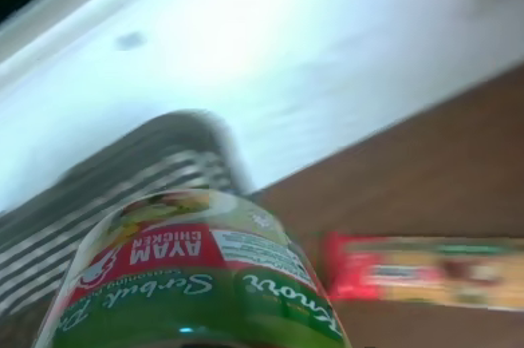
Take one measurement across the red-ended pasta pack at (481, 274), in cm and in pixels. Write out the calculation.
Physical span ≈ 7.7 cm
Opposite edges: (481, 307), (482, 239)
Apparent span = √((482 - 481)² + (307 - 239)²) = 68 px
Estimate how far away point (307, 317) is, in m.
0.076
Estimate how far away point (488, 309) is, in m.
0.486
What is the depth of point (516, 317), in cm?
47.1
